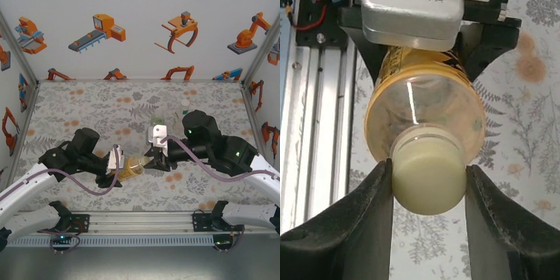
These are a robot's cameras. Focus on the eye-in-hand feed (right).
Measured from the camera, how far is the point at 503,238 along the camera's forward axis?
0.244ft

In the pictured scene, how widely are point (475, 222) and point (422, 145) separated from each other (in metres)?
0.059

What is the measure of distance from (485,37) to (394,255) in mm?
150

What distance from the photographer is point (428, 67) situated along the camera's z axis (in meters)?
0.168

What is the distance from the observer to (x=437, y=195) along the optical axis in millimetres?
145

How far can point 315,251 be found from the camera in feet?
0.142

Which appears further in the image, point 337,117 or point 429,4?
point 337,117

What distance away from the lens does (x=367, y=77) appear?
0.499m

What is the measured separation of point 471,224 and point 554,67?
49.5 centimetres

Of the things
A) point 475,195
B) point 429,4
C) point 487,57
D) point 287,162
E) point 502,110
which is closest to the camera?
point 475,195

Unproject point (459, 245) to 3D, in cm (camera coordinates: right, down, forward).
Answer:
(5.0, 13.3, 45.7)

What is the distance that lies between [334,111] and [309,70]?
2.71 inches

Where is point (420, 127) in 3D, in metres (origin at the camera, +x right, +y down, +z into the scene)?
(0.000, -0.006, 0.157)

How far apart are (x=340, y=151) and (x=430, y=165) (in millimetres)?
352

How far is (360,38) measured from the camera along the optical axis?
221 millimetres

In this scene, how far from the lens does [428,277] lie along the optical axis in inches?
17.55

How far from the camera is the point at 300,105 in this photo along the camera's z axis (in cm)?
48.3

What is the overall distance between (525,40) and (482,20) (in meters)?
0.413

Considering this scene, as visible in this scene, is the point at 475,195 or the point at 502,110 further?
the point at 502,110

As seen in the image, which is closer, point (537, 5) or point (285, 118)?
point (285, 118)

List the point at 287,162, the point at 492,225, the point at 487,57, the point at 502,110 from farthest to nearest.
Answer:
the point at 502,110 > the point at 287,162 > the point at 487,57 > the point at 492,225

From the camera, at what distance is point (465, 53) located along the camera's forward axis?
238mm

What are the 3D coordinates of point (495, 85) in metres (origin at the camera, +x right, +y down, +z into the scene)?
(0.110, -0.078, 0.511)
